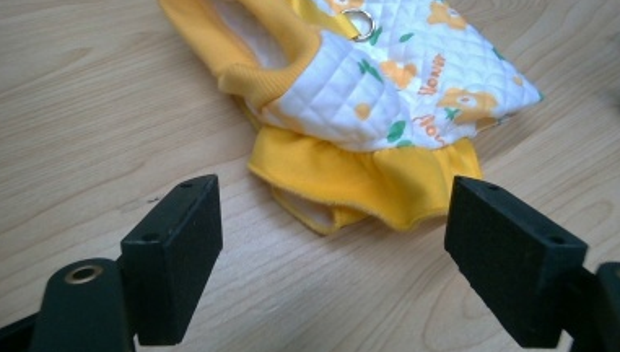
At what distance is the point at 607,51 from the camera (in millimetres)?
258

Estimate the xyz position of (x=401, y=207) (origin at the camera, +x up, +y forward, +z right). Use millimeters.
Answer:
(-12, 138, 35)

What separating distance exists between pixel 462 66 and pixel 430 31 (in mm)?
30

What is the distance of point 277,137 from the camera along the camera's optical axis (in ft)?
0.503

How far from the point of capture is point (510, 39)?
252 millimetres

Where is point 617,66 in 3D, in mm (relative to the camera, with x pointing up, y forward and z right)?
(76, 249, 212)

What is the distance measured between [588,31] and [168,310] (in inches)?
13.42

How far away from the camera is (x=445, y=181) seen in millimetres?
134

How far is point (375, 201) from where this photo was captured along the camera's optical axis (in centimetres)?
14.6

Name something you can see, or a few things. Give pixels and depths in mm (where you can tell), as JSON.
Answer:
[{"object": "yellow ruffled hem", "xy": [368, 183], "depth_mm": 154}, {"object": "small metal ring", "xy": [360, 22]}]

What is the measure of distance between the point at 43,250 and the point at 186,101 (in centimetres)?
9.3

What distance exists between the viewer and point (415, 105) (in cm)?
17.3

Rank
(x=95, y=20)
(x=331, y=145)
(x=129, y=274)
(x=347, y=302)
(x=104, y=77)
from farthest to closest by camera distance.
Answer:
(x=95, y=20) > (x=104, y=77) > (x=331, y=145) > (x=347, y=302) > (x=129, y=274)

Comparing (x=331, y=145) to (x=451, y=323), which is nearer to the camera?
(x=451, y=323)

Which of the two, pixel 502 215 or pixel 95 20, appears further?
pixel 95 20

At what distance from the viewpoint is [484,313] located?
13.9 cm

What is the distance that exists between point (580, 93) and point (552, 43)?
0.173 ft

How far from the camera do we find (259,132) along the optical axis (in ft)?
0.526
